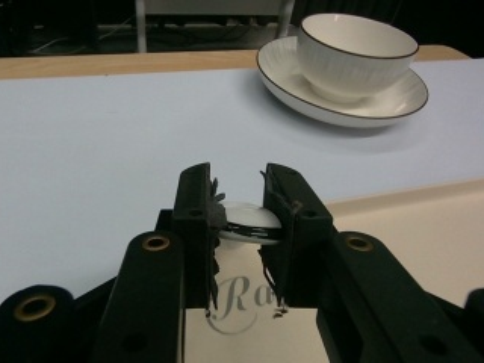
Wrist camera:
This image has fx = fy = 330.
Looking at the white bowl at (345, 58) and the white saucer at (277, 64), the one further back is the white saucer.
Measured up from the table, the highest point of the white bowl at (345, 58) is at seven centimetres.
